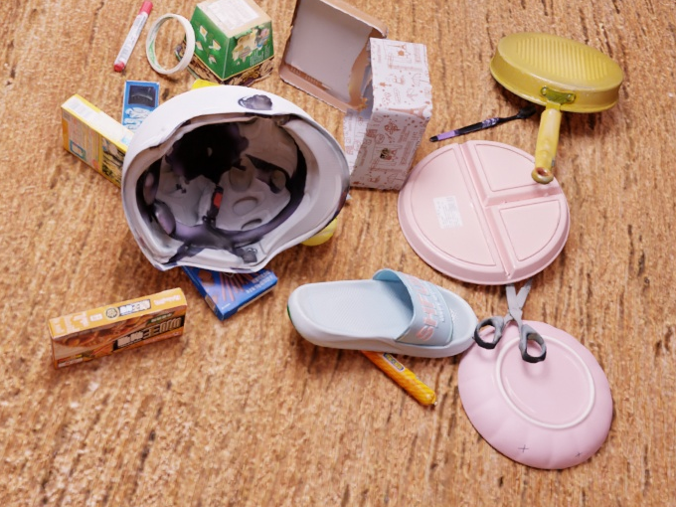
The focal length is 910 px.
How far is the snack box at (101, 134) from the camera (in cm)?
117.6
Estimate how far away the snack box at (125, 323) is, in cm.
103.7
